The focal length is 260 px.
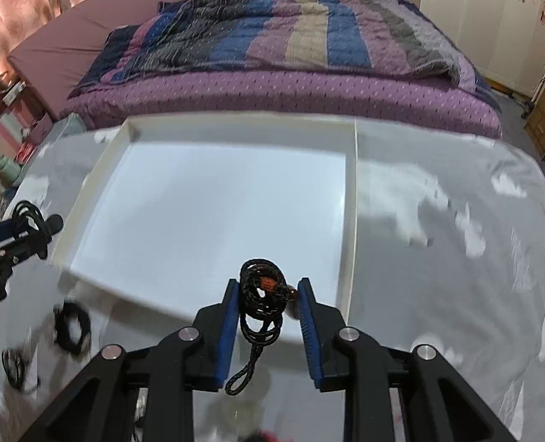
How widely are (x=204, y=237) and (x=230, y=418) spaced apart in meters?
0.182

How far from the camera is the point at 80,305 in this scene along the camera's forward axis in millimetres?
236

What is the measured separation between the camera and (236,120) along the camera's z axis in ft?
1.017

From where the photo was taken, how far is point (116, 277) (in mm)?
250

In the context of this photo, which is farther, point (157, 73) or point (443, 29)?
point (443, 29)

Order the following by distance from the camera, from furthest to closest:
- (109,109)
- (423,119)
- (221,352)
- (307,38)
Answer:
(109,109), (307,38), (423,119), (221,352)

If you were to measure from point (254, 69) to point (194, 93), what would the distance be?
0.842ft

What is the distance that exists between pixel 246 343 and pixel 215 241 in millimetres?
106

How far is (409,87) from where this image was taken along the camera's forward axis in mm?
768

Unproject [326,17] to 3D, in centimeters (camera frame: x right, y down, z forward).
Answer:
(29.5, -108.9, 106.0)

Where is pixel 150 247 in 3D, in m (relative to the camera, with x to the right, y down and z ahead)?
(-0.134, 0.030, 0.264)

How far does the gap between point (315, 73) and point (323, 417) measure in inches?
38.48

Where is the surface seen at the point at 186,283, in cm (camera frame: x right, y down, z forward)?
(-8.5, 6.2, 24.2)

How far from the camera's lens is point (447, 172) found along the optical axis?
0.903 feet

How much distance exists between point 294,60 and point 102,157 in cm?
81.7

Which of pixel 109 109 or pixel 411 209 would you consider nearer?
pixel 411 209

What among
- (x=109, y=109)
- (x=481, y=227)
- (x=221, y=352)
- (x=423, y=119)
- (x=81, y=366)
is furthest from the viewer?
(x=109, y=109)

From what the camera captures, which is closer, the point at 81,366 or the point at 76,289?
the point at 81,366

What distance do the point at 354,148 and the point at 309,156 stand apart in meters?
0.058

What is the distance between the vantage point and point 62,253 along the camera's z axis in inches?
9.60

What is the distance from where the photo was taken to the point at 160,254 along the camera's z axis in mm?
260

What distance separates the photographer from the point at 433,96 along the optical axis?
0.749 m

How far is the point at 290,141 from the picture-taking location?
0.311 meters
